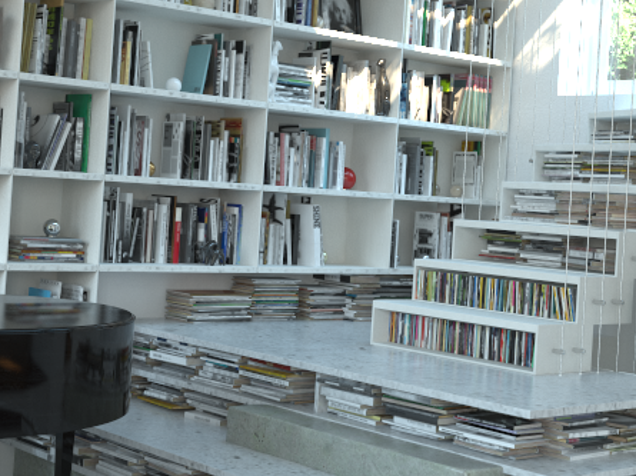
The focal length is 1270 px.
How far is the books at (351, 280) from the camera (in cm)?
623.2
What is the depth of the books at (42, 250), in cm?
512.2
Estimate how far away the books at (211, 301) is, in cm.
573.4
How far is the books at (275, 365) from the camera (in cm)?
477.9
